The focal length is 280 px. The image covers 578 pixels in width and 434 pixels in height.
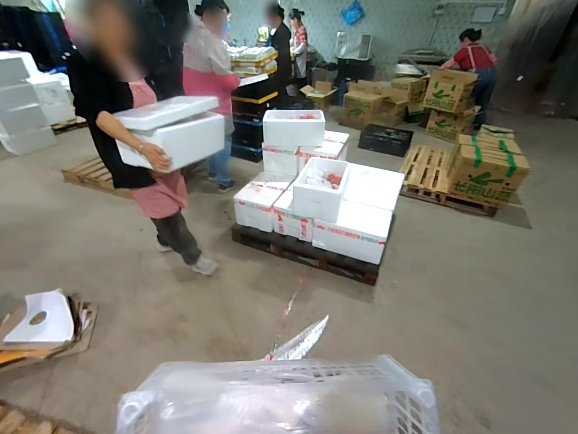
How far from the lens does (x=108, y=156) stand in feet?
4.638

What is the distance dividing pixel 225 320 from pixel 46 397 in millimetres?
889

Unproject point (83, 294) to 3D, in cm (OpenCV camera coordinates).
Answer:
(-129.5, 48.9, 173.5)

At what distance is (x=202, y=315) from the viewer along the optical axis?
168.4cm

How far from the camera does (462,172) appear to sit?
7.170 feet

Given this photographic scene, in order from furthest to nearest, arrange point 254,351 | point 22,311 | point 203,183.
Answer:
point 203,183, point 22,311, point 254,351

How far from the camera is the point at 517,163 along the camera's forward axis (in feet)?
6.921

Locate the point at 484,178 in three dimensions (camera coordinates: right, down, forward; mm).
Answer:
(1489, -291, 2099)

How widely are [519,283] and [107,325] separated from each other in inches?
96.81

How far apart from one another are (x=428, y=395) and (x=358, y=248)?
1.430 metres

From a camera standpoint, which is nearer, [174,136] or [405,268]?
[174,136]

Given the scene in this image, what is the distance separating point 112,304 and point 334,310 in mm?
1386

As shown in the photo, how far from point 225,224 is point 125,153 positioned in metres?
1.039

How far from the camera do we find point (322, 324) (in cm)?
158.2

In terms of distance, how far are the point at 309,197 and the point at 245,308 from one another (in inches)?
30.93

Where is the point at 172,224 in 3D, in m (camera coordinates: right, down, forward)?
(-0.721, 0.046, 1.710)

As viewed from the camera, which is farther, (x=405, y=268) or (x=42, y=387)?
(x=405, y=268)

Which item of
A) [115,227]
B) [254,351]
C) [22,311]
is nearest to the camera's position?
[254,351]

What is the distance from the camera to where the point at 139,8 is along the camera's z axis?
2.124 metres

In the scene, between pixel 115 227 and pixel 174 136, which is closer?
pixel 174 136

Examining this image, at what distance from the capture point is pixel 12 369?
1392 mm

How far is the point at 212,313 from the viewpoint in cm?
168.5

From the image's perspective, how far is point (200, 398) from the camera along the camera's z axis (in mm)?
321
